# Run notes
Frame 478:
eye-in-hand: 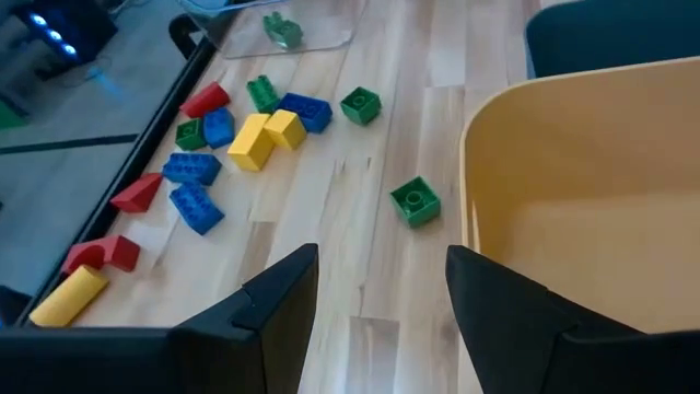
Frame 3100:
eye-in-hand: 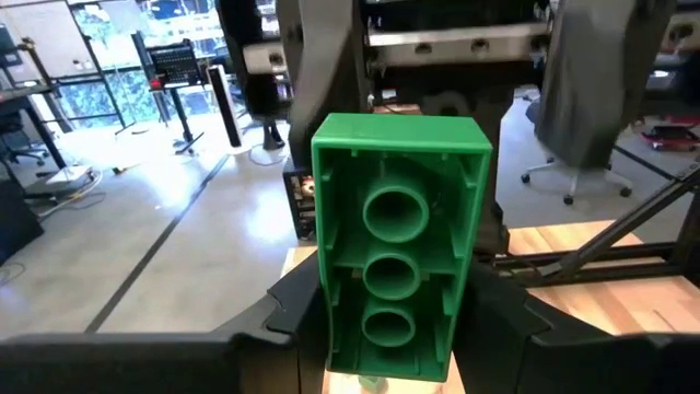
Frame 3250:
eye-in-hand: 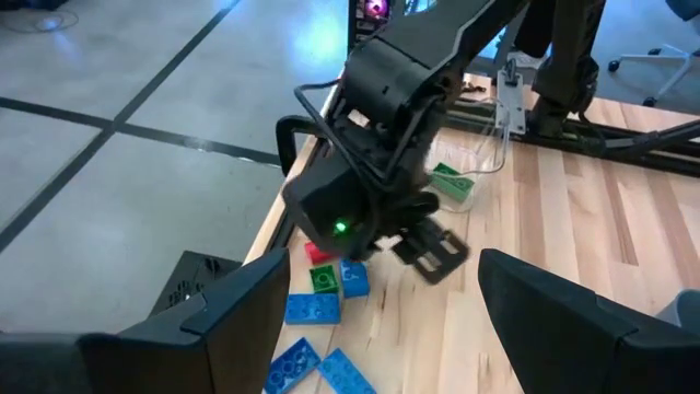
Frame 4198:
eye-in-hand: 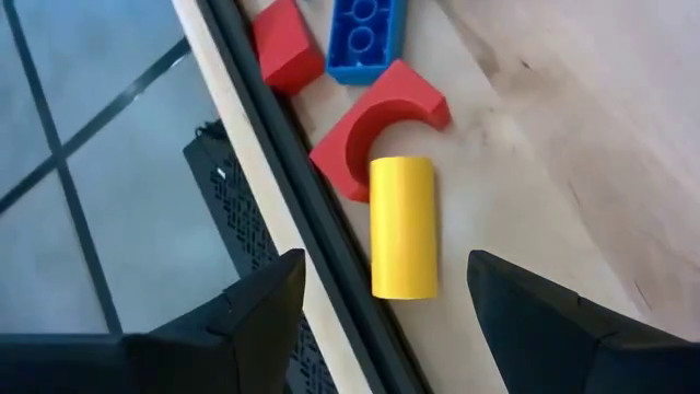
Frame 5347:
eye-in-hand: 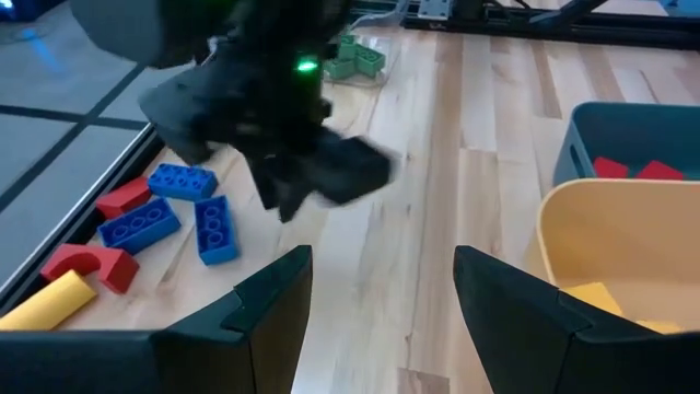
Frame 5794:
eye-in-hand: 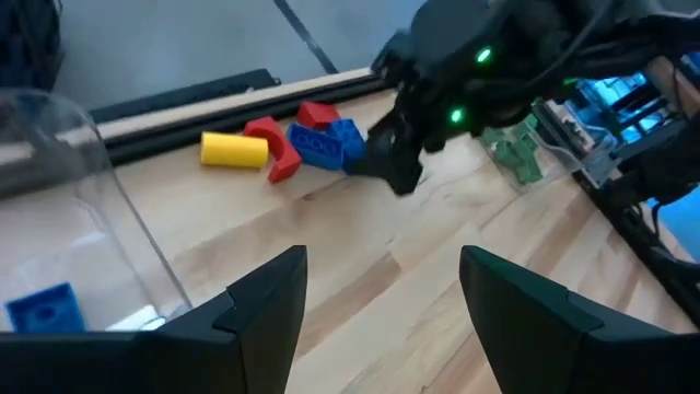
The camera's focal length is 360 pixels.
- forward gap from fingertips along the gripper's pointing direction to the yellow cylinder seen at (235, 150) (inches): 9.4
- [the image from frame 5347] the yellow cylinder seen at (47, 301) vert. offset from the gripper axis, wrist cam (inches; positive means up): -4.6
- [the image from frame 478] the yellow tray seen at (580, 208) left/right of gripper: right
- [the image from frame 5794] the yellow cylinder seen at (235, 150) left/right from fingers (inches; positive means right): -4.9
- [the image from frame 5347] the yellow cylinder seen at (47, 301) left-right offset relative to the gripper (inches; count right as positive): -10.1
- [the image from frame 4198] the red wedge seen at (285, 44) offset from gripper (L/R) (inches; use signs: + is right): -1.8
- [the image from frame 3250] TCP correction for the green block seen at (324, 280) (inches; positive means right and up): (-1.9, -7.6)
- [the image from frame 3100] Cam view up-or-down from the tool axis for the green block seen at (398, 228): up
